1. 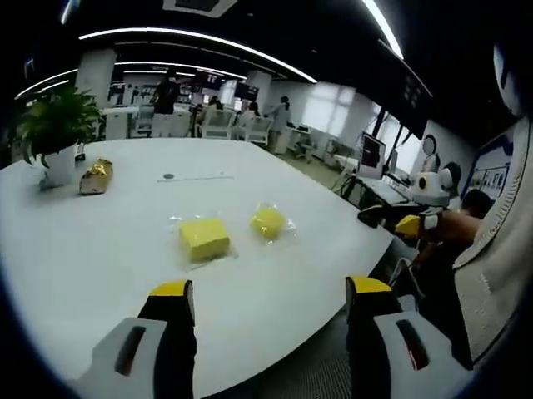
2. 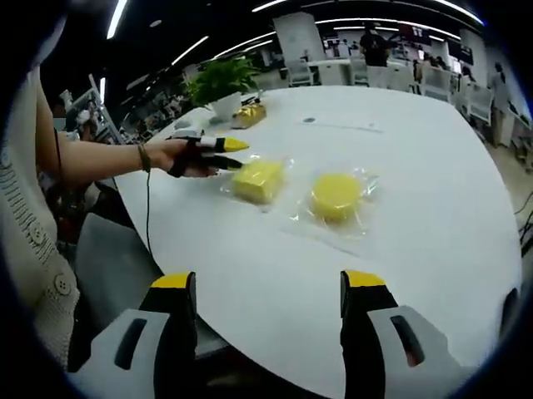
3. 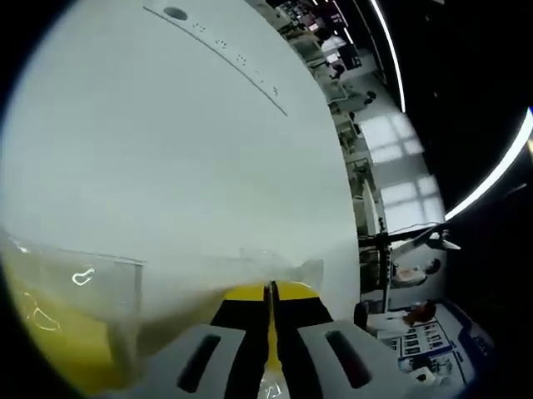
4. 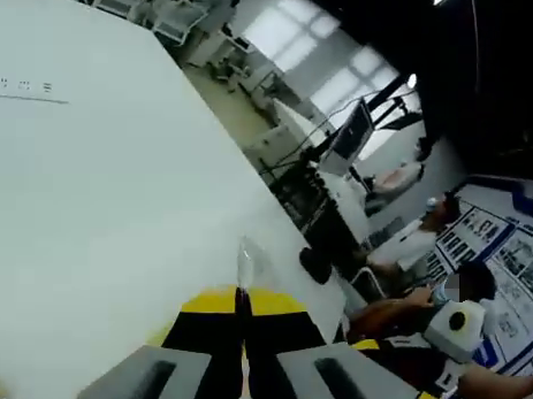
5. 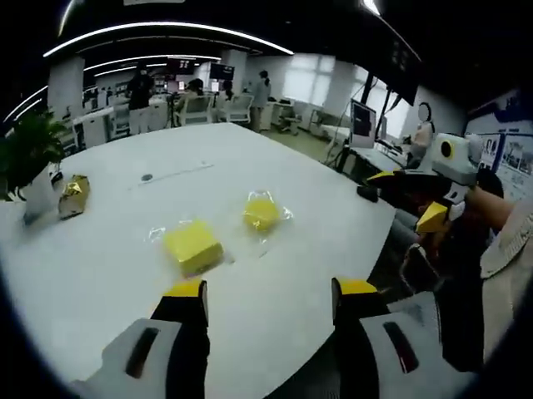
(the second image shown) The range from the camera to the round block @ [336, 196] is 0.8 ft.
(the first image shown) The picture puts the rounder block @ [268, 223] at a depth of 1.4 ft.
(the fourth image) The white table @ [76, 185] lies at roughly 0.7 ft from the camera.
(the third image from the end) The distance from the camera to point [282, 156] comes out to 0.8 ft.
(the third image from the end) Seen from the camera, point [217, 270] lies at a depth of 0.4 ft.
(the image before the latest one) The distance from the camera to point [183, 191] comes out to 1.2 ft.
